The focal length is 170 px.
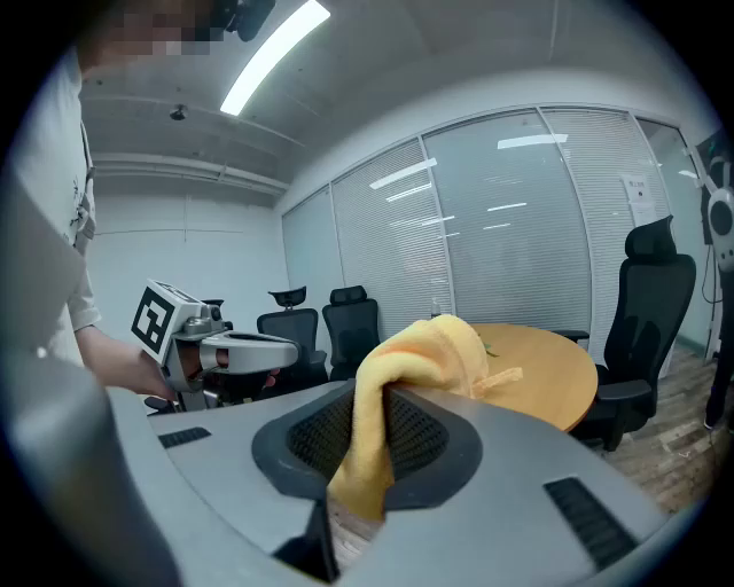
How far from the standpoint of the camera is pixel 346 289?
1690 millimetres

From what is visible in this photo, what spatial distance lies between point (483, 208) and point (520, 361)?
3.594 feet

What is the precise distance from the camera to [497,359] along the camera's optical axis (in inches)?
23.43

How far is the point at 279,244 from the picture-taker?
252.2 cm

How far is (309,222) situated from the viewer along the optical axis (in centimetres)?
213.3

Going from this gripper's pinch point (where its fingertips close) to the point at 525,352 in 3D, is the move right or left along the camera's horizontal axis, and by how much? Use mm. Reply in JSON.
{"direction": "right", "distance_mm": 667}

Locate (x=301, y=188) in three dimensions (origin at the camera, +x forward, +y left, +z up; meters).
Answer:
(2.170, 0.981, 1.491)

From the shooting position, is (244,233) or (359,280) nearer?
(359,280)

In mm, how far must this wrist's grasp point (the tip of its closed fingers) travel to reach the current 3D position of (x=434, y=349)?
50

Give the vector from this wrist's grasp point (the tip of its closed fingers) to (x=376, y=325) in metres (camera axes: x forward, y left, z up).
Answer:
(1.508, -0.072, -0.249)

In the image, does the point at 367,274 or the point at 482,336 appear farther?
the point at 367,274

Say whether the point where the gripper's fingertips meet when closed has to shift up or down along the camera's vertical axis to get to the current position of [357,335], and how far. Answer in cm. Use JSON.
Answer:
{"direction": "down", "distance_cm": 33.6}

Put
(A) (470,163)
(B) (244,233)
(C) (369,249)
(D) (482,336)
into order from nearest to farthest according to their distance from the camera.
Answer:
(D) (482,336) → (A) (470,163) → (C) (369,249) → (B) (244,233)

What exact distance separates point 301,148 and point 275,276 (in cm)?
204.3

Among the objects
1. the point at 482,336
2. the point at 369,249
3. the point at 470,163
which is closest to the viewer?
the point at 482,336

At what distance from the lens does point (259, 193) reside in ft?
7.91

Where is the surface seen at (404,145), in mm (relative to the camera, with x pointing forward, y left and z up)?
(1332, -324, 1396)

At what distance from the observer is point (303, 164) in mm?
2113

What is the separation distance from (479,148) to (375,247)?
4.116 ft

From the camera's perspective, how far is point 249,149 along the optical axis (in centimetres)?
206.0

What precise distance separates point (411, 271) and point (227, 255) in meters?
2.44

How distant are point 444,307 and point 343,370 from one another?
98.1 cm

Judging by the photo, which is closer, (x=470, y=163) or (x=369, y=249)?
(x=470, y=163)

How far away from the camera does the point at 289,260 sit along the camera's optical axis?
2449mm

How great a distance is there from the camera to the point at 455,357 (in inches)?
4.05

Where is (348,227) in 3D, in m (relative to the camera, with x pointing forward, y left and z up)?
(1.785, 0.233, 0.700)

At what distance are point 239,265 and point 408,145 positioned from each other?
2556 mm
